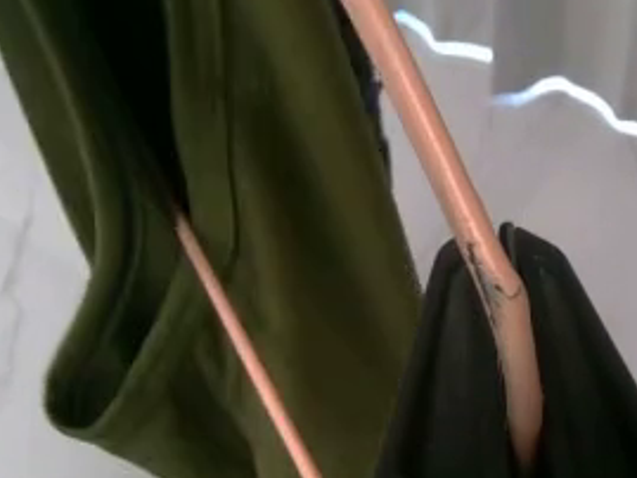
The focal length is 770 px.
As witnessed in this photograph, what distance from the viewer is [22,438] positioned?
123.6 centimetres

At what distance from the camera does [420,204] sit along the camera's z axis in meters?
1.37

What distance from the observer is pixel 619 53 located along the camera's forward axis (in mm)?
1309

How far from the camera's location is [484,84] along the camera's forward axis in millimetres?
1526

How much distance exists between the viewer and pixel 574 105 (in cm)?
144.9

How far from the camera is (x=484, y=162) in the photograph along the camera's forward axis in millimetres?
1408

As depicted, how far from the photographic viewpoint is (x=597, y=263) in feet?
4.04

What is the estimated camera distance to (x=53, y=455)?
3.970 ft

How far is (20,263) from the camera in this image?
4.772 ft
